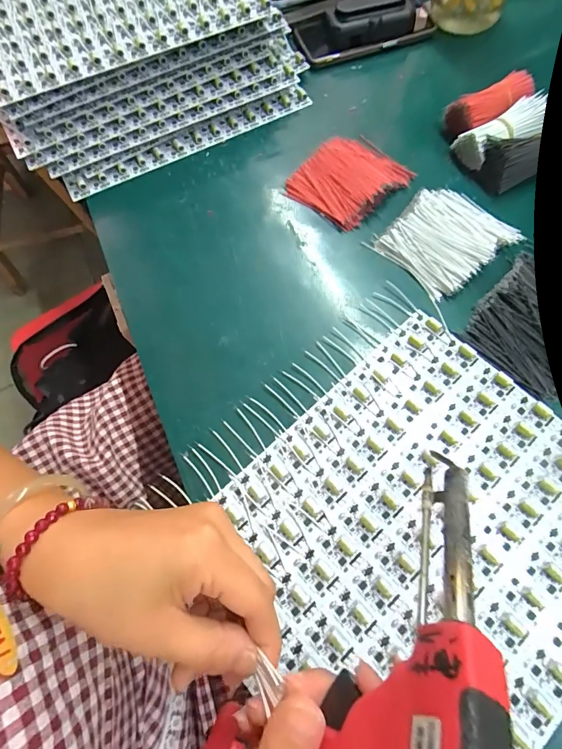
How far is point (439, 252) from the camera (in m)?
0.35
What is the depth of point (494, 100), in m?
0.39
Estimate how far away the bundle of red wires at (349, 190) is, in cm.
39.8
